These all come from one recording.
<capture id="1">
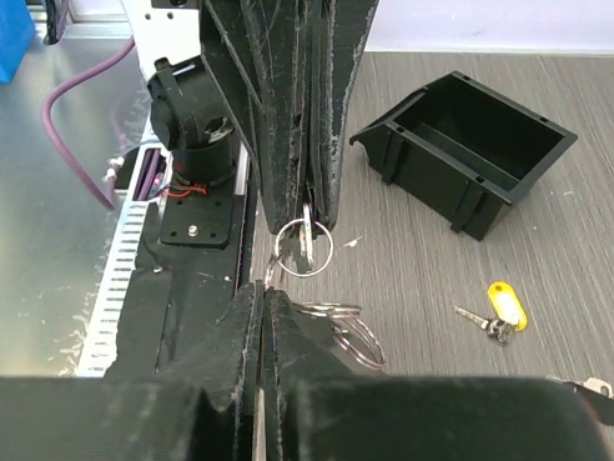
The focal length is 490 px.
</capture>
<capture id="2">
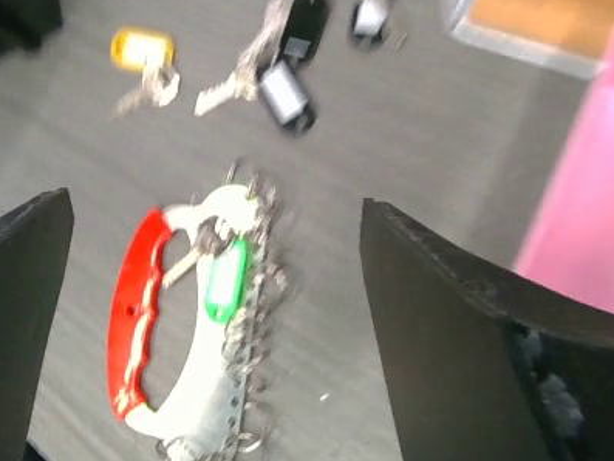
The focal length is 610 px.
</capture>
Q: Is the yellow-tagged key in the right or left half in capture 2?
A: Left.
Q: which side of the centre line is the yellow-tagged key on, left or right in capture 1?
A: Right.
